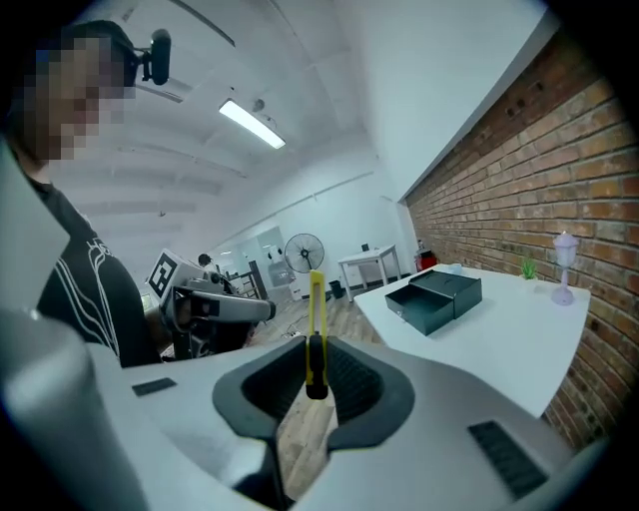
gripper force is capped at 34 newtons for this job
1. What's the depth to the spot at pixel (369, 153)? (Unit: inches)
around 92.4in
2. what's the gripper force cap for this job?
the gripper force is capped at 34 newtons.
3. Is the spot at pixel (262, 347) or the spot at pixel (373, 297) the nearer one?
the spot at pixel (262, 347)
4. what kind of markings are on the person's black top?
it has white lines running along it, plus some white lettering or graphics.
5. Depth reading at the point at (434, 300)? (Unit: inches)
around 16.9in
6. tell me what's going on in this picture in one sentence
a gripper is holding a yellow and black tool in a bright room, with a person on the left and a white table with a few items by a wall on the right.
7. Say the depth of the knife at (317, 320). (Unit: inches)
around 4.5in
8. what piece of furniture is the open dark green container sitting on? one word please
table
